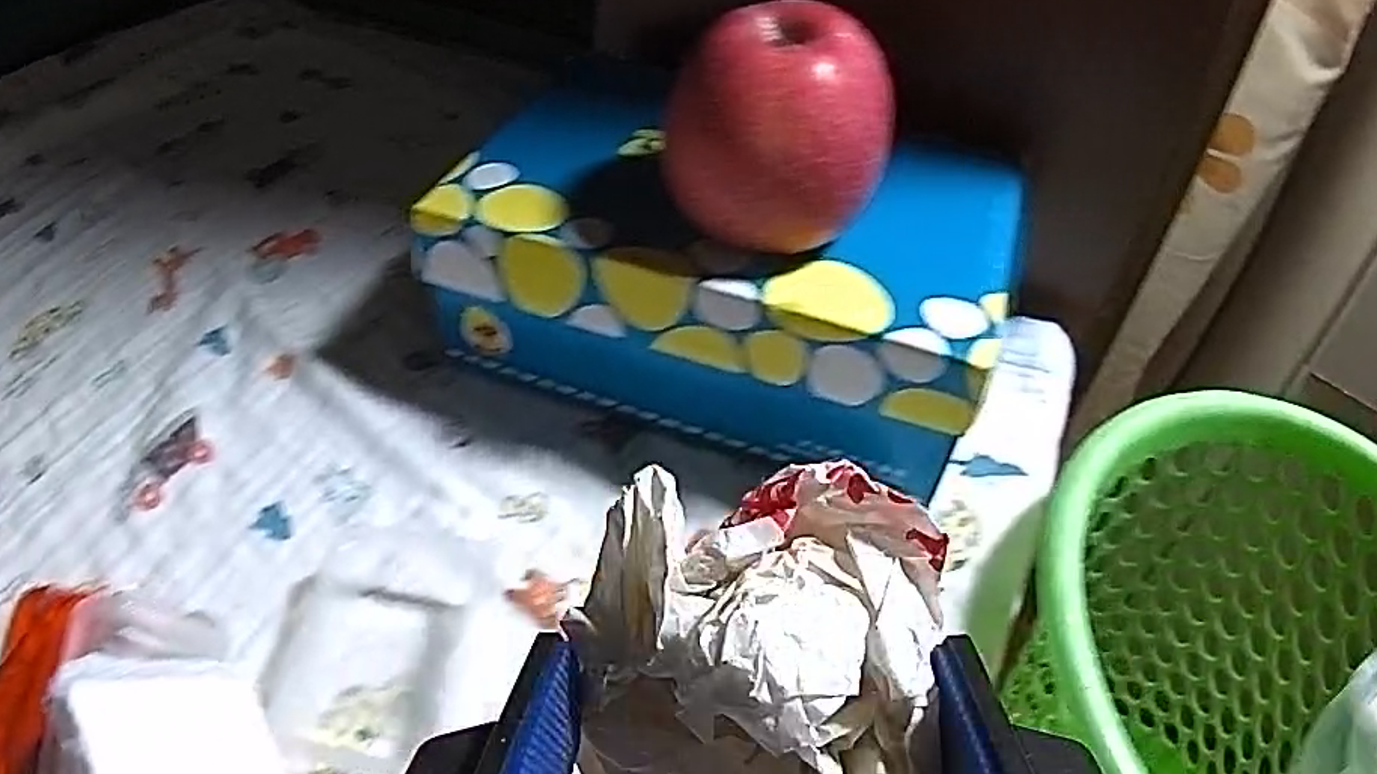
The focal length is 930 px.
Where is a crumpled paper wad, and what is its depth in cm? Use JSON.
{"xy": [765, 694], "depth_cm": 10.6}
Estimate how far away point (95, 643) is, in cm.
23.1
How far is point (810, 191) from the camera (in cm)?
29.8
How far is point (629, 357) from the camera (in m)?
0.353
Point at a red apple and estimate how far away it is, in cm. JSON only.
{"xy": [778, 125], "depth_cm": 28.6}
